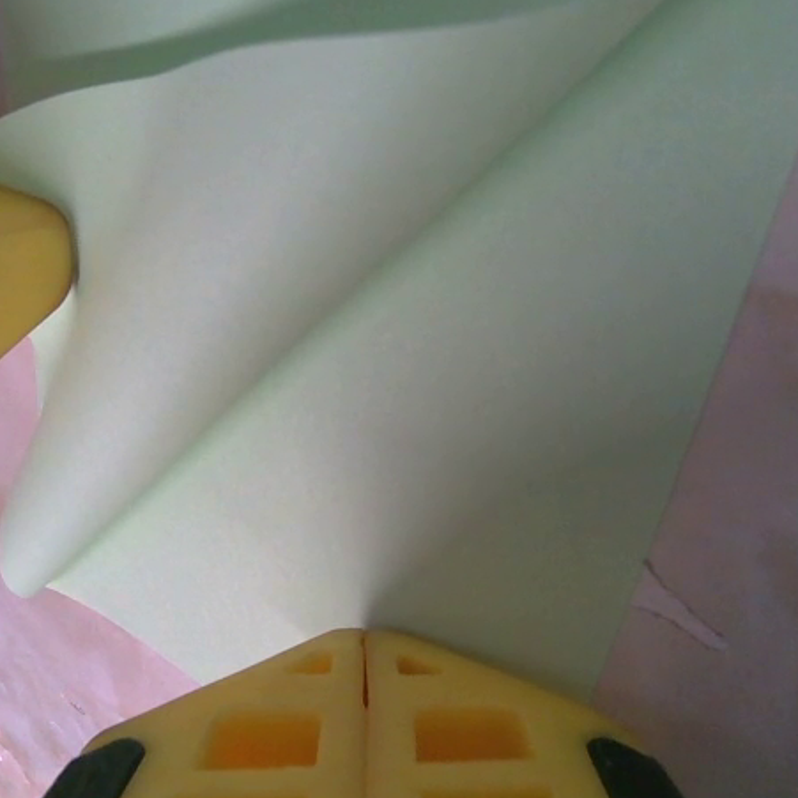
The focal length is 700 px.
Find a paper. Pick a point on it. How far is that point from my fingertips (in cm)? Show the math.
Where the fingertips would meet: at (362, 666), depth ≈ 9.3 cm
Paper: at (390, 365), depth ≈ 7.6 cm
Ahead = object depth − fingertip depth = 7.6 − 9.3 = -1.7 cm
Right of the fingertips ≈ 0.3 cm
Down from the fingertips ≈ -4.0 cm
Straight-line distance = √(ahead² + right² + down²) = √((-1.7)² + 0.3² + (-4.0)²) = 4.4 cm
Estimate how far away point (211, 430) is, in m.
0.10
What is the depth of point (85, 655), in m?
0.14
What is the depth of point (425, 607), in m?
0.09
